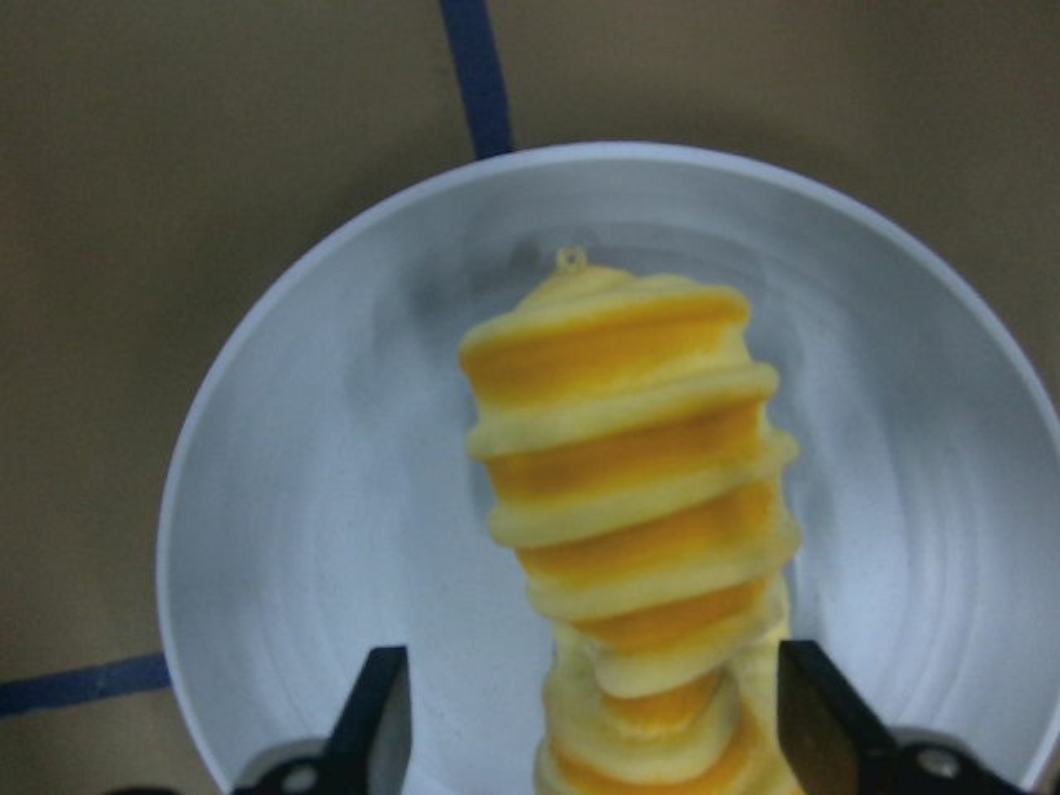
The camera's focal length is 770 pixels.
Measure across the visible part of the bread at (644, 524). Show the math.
Real span ≈ 6.1 cm
Edges: (490, 530), (793, 519)
Span in pixels = √((793 − 490)² + (530 − 519)²) = 303 px
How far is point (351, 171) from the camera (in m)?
0.178
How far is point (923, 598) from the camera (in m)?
0.181
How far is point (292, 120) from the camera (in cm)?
17.6
